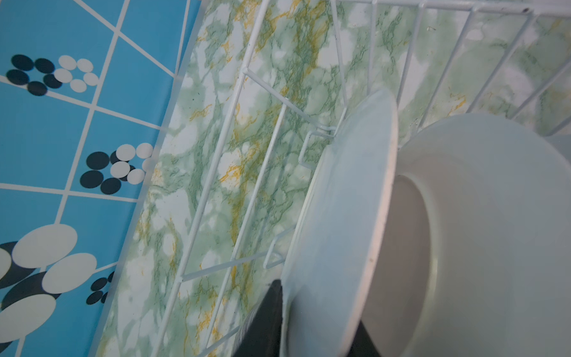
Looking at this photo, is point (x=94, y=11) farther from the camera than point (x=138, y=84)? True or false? False
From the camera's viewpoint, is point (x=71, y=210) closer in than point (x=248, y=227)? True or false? False
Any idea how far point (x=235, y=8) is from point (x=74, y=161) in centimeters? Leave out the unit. 28.7
